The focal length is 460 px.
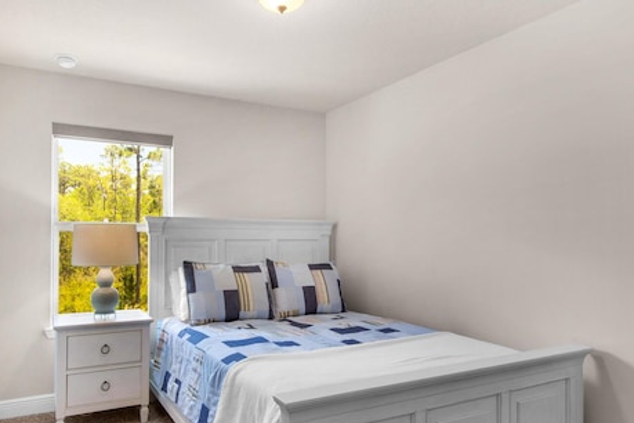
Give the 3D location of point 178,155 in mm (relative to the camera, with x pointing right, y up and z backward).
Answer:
(-1105, 445, -3595)

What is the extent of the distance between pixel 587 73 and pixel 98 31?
8.56 ft

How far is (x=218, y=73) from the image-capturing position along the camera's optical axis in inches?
130

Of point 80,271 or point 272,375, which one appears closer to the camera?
point 272,375

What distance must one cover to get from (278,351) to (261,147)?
217cm

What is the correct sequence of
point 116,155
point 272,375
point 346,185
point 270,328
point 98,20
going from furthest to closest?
point 346,185, point 116,155, point 270,328, point 98,20, point 272,375

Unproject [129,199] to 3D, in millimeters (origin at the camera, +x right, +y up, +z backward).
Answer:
(-1457, 91, -3445)

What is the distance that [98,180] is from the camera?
132 inches

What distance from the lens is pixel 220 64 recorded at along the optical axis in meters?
3.12

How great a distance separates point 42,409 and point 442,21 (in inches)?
140

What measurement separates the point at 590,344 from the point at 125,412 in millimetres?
2824

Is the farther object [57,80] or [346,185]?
[346,185]

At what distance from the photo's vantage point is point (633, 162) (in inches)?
90.0

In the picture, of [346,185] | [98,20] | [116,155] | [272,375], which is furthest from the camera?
[346,185]

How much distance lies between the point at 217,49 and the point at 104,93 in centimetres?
106

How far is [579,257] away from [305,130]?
98.9 inches

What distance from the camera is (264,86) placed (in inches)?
142

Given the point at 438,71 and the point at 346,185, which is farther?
the point at 346,185

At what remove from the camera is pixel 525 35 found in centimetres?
274

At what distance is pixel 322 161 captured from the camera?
436 cm

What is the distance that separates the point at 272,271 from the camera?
3.42 m

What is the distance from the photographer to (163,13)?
2.40 meters

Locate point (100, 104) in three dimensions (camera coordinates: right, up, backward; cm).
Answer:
(-161, 79, -330)
